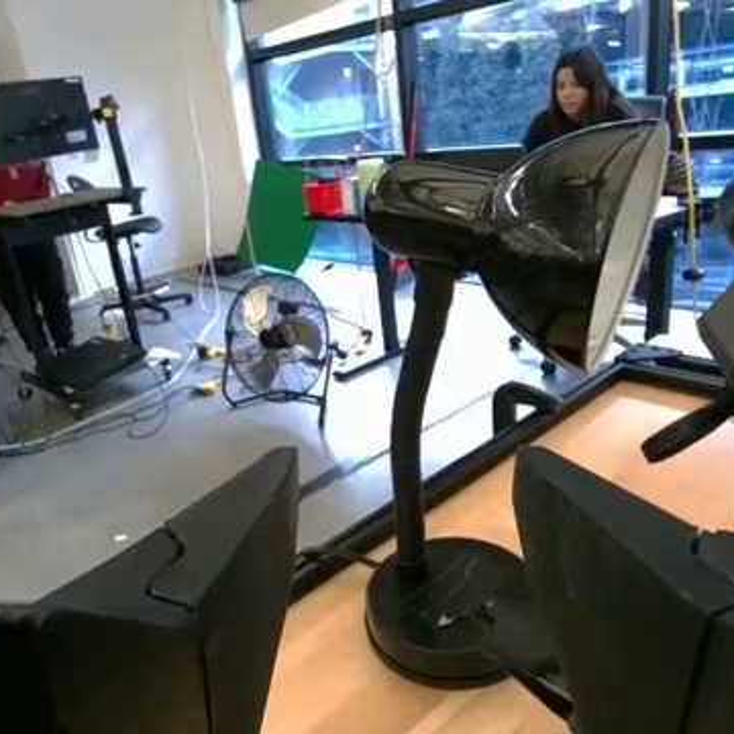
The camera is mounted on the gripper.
the black desk lamp located at [541, 227] z distance from camera ... 12.9 in
sideways and up-down fingertip shift to the black desk lamp located at [541, 227] ... 3.5 in right; 0.5 in up
